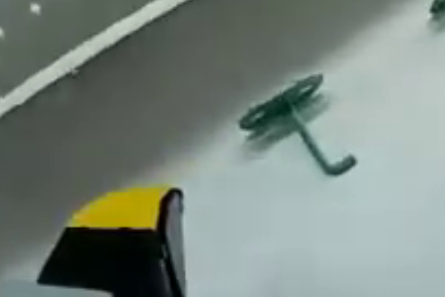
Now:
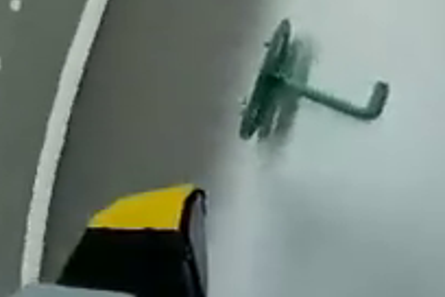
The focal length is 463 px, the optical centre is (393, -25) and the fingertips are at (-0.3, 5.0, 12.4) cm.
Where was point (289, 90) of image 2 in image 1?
[291, 121]
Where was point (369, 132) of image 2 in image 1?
[327, 184]
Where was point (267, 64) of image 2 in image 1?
[287, 94]
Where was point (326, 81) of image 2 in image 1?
[319, 131]
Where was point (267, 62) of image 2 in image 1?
[288, 92]
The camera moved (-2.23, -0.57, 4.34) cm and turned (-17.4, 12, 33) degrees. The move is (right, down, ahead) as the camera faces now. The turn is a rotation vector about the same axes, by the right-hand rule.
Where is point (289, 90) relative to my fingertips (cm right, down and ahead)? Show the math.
In image 1: (291, 121)
Lens distortion: too large to triangulate
Estimated depth ≈ 16.3 cm
Right of the camera ≈ -3.8 cm
Down from the camera ≈ 4.2 cm
Offset = (right, down, depth) - fingertips = (-3.8, 4.2, 16.3) - (-0.3, 5.0, 12.4) = (-3.5, -0.8, 3.9) cm
Would closing now pinch that exact spot? no
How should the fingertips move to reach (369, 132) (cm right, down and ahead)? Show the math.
In image 1: (327, 184)
Lens distortion: too large to triangulate
Estimated depth ≈ 15.4 cm
Right of the camera ≈ -0.8 cm
Down from the camera ≈ 5.4 cm
Offset = (right, down, depth) - fingertips = (-0.8, 5.4, 15.4) - (-0.3, 5.0, 12.4) = (-0.5, 0.4, 3.0) cm
Would closing now pinch that exact spot? no
